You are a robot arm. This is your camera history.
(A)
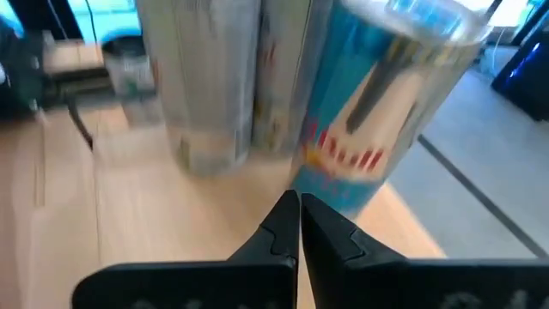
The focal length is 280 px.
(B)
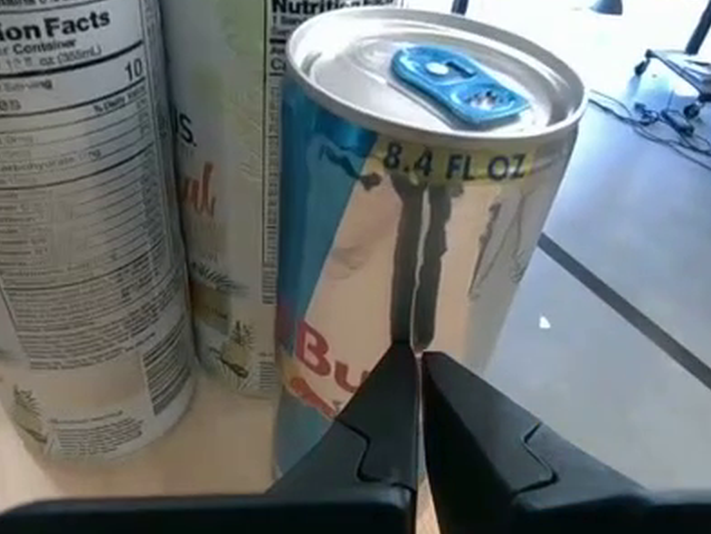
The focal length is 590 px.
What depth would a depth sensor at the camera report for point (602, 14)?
3.888 meters or so.
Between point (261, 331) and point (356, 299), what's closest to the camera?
It's point (356, 299).
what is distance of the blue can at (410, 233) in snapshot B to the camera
The camera is 0.095 meters from the blue can at (410, 233) in snapshot B.
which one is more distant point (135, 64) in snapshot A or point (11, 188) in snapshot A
That's point (11, 188) in snapshot A.
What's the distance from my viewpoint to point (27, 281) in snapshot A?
Looks like 0.272 meters.
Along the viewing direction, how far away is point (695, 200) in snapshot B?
Around 2.282 meters.
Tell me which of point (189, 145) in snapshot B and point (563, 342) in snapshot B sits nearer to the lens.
Looks like point (189, 145) in snapshot B.
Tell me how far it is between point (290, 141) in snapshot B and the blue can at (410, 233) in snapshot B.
Approximately 0.026 meters.
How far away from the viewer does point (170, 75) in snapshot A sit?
Roughly 0.133 meters.
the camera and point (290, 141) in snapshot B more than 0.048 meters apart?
Yes.
